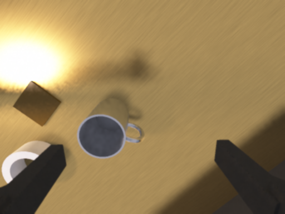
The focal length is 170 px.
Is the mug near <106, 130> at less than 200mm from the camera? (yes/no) no
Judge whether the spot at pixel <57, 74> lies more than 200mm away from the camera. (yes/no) yes
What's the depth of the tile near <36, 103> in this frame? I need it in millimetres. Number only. 364
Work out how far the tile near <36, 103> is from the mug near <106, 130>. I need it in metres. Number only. 0.161
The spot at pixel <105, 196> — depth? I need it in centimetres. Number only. 44.5
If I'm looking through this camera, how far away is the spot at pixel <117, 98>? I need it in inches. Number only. 14.7
